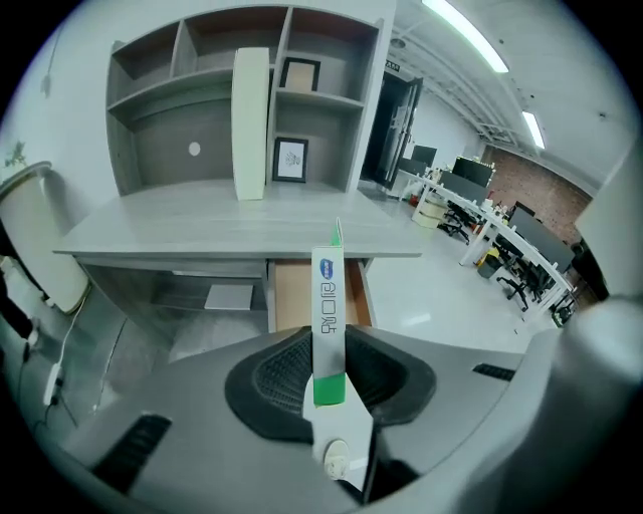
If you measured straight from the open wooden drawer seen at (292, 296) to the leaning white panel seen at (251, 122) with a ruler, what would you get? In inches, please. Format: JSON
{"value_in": 14.8}

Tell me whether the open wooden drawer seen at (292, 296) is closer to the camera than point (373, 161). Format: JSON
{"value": true}

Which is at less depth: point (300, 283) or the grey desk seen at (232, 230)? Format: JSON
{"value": "grey desk seen at (232, 230)"}

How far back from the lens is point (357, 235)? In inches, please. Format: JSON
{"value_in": 10.6}

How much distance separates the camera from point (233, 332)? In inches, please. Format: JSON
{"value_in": 27.4}

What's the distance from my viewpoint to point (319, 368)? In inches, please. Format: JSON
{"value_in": 3.6}

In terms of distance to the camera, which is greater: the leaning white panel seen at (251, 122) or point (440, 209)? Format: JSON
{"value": "point (440, 209)"}

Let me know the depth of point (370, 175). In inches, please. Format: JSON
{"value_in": 129.0}

